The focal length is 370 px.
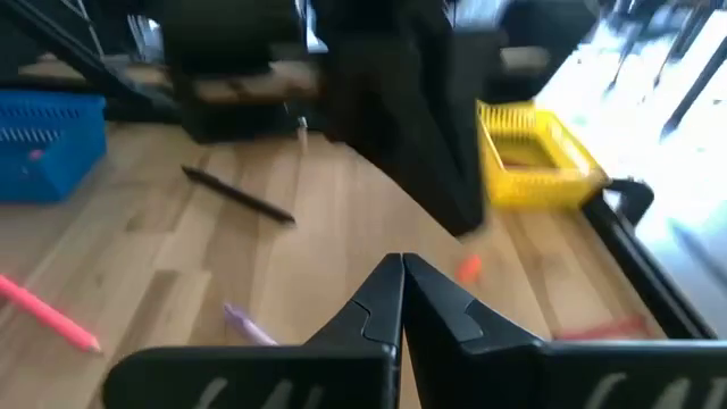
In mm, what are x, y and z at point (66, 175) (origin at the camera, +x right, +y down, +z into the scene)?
(-280, -27, 334)

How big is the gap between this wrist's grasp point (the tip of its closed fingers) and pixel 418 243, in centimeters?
23.4

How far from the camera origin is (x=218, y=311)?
27.0 cm

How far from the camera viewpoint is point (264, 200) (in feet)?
1.195

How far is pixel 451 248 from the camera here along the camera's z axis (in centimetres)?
33.9

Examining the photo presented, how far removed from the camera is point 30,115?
37.3 centimetres

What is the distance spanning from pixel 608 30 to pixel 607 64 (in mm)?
258

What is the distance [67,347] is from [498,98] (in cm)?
30.3

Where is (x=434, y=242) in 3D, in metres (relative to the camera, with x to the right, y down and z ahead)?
(0.059, 0.035, 0.344)

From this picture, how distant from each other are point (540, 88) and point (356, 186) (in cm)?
24.4

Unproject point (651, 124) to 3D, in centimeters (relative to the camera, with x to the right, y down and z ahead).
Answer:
(192.6, -55.0, 250.1)

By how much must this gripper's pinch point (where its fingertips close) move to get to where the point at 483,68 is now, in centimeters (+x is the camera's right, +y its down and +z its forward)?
(3.7, -7.5, 4.4)

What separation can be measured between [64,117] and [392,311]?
0.457 m

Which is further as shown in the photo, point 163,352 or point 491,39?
point 491,39

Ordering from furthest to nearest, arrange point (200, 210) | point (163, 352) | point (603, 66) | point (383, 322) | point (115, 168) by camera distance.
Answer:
point (603, 66) → point (115, 168) → point (200, 210) → point (383, 322) → point (163, 352)

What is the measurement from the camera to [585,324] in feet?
0.953

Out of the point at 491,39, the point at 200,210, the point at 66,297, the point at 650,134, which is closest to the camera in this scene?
the point at 491,39

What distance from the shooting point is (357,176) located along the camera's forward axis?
40.6 cm

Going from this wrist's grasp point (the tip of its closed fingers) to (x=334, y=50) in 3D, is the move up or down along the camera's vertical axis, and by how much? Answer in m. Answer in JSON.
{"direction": "up", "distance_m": 0.074}

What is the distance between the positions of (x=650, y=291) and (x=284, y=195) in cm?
33.9

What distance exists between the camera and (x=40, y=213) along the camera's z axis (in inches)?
12.75

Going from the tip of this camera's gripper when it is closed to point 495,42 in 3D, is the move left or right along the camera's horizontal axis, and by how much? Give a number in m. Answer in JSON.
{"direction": "right", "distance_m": 0.043}

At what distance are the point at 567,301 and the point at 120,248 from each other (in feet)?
1.231

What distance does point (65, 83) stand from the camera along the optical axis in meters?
0.444

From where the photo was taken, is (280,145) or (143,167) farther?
(280,145)

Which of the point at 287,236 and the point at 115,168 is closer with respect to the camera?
the point at 287,236

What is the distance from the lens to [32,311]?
0.254m
